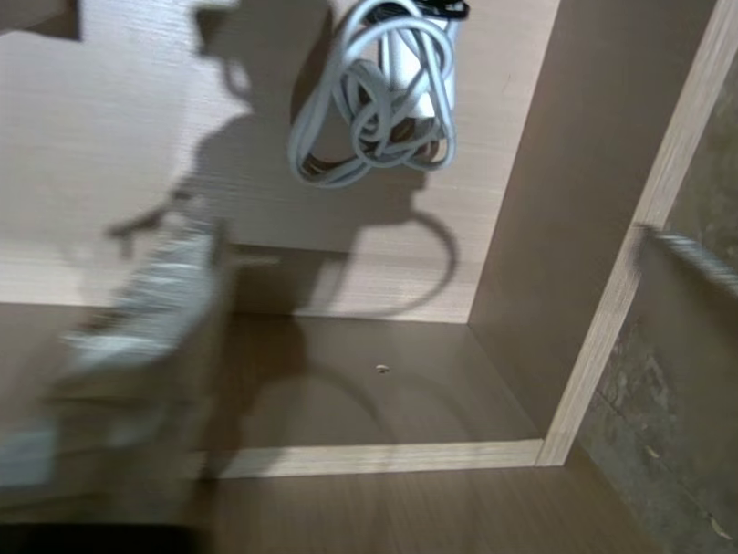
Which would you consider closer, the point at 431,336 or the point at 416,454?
the point at 416,454

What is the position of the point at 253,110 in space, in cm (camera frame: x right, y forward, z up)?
(-6.4, 32.4, 9.1)

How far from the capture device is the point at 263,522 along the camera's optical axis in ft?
0.884

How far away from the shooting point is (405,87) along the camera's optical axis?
0.307m

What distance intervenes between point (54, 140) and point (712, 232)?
1.232 ft

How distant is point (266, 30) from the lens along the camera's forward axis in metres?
0.307

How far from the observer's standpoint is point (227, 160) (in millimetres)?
334

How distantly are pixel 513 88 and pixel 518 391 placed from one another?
182 mm

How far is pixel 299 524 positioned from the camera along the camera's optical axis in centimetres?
27.2

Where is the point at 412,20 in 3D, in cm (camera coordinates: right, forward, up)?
(2.1, 27.6, 12.1)

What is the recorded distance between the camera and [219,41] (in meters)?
0.304

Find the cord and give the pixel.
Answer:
(376, 105)

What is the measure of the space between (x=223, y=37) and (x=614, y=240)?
0.729 ft

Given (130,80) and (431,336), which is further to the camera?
(431,336)

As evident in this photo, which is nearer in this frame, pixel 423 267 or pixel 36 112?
pixel 36 112

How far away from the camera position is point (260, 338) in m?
0.365

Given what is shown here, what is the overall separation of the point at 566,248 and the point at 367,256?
12.6 centimetres

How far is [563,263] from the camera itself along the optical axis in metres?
0.319
